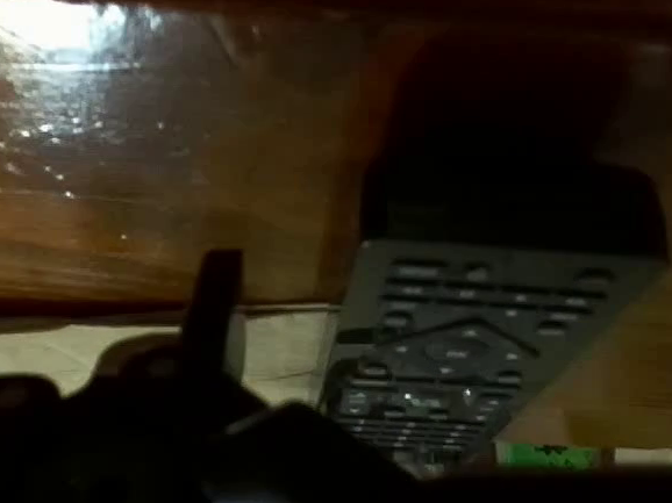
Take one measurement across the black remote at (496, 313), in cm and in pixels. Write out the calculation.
Real size ≈ 5.2 cm
Edge pixels: (350, 282), (597, 335)
Apparent size = √((597 - 350)² + (335 - 282)²) = 253 px
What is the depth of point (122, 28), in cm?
14.0
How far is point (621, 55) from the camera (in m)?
0.14
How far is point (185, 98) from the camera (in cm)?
15.6
